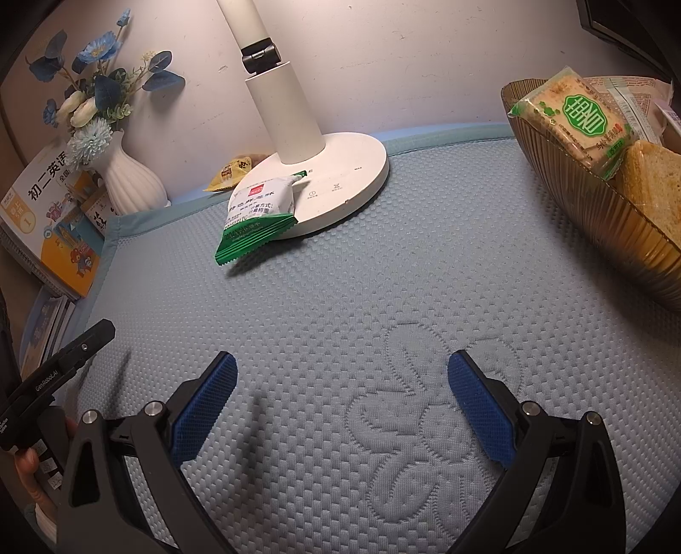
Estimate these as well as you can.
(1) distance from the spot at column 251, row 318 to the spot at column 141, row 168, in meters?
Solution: That's roughly 0.350 m.
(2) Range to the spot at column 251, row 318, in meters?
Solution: It's about 0.161 m away.
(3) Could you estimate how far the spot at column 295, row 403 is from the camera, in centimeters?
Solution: About 12.1 cm from the camera.
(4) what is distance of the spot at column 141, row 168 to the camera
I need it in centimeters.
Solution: The spot at column 141, row 168 sits about 29.6 cm away.
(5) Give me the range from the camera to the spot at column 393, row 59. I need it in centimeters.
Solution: 21.3 cm from the camera.
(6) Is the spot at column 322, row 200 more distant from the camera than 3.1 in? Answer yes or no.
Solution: yes
